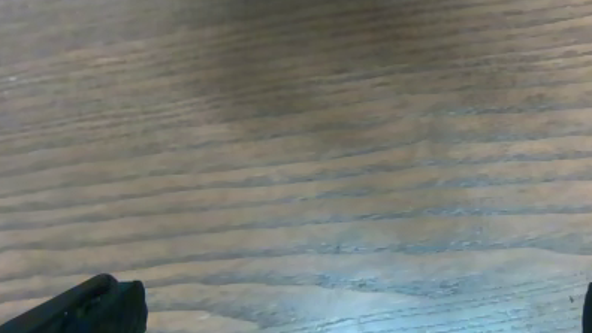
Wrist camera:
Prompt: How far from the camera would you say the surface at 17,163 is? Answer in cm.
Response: 25

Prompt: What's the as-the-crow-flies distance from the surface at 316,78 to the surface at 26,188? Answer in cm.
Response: 15

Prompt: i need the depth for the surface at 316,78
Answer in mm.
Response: 225

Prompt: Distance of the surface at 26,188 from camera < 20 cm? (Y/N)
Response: N

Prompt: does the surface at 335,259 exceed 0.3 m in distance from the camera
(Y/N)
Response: N

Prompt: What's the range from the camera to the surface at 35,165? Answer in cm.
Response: 25

